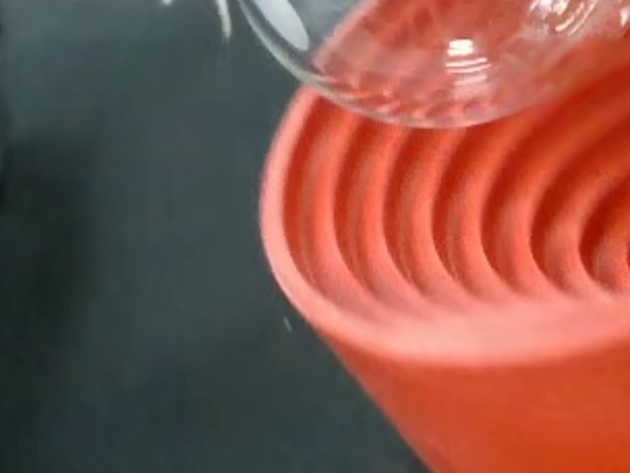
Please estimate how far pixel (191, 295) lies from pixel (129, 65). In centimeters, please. ~12.0 cm
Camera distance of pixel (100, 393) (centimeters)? ~25.2 cm
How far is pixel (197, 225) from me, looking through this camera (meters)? ~0.277 m
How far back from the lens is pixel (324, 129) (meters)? ~0.183 m
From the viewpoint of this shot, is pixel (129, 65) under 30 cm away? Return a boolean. False
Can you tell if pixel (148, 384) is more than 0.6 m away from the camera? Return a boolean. False
